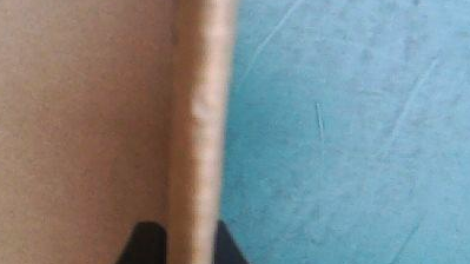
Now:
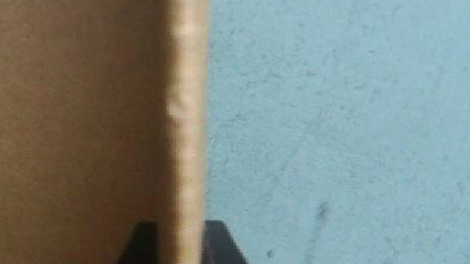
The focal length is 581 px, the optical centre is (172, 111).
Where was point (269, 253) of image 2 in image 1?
out of view
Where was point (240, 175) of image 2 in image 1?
out of view
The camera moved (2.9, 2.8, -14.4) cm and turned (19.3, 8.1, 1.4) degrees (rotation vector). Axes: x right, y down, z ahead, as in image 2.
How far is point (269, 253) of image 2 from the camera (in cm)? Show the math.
Match in image 1: out of view, so can't triangulate
Depth by eye ~ 31.4 cm
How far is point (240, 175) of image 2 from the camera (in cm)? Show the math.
Match in image 1: out of view, so can't triangulate
Depth by eye ~ 31.8 cm
